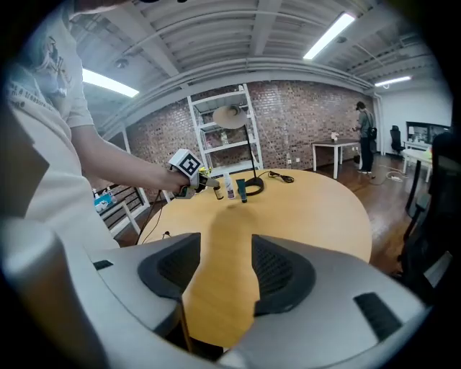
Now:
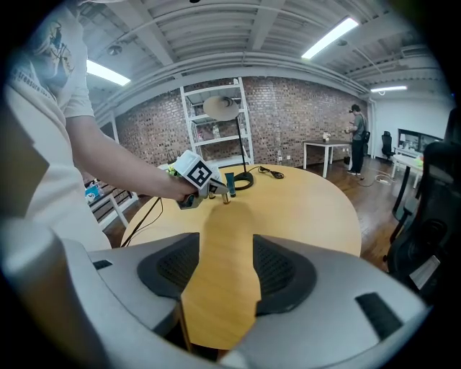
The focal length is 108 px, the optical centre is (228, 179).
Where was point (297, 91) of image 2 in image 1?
[302, 93]
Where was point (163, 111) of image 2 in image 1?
[172, 120]
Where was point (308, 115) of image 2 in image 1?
[315, 116]
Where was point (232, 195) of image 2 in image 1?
[243, 201]
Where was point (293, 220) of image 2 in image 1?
[302, 223]
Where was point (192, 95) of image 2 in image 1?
[199, 104]
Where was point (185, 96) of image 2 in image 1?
[192, 105]
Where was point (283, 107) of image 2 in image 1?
[289, 110]
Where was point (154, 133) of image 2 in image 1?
[164, 142]
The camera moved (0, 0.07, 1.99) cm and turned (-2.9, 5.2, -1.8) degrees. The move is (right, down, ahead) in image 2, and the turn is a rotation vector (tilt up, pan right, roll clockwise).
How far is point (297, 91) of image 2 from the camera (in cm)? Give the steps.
In image 1: (302, 93)
Lens distortion: too large to triangulate
Depth by eye ≈ 198.0 cm
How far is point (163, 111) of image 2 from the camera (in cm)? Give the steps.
In image 1: (172, 120)
Lens distortion: too large to triangulate
Depth by eye ≈ 202.6 cm
